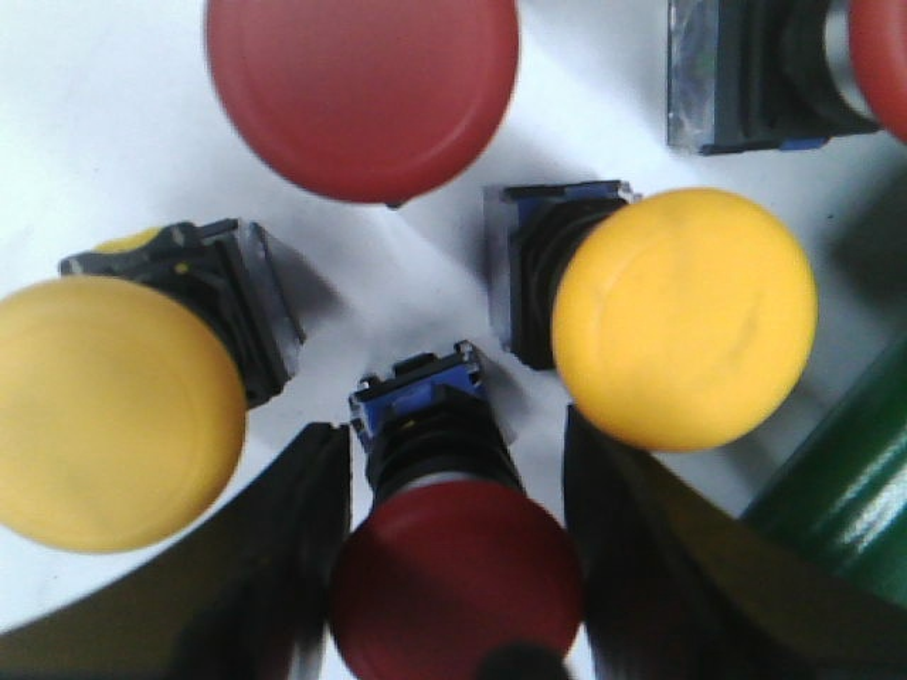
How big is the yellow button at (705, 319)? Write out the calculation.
Physical size ≈ 3.7 cm
Edge pixels: (553, 319), (815, 319)
Size in the image = 815 − 553 = 262 px
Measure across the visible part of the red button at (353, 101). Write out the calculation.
Physical size ≈ 3.5 cm
Edge pixels: (223, 101), (508, 101)
Size in the image = 508 − 223 = 285 px
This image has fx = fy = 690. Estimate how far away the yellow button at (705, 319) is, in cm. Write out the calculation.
Distance = focal length × physical size ÷ size in the image = 690 × 3.7 ÷ 262 = 9.7 cm
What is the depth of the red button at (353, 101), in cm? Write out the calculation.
Distance = focal length × physical size ÷ size in the image = 690 × 3.5 ÷ 285 = 8.5 cm
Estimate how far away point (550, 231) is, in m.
0.131
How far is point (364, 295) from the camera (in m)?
0.167
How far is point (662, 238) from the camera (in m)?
0.094
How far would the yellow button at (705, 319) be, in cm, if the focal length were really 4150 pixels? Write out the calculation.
Distance = focal length × physical size ÷ size in the image = 4150 × 3.7 ÷ 262 = 58.6 cm
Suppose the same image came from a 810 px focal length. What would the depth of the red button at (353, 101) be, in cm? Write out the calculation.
Distance = focal length × physical size ÷ size in the image = 810 × 3.5 ÷ 285 = 9.9 cm
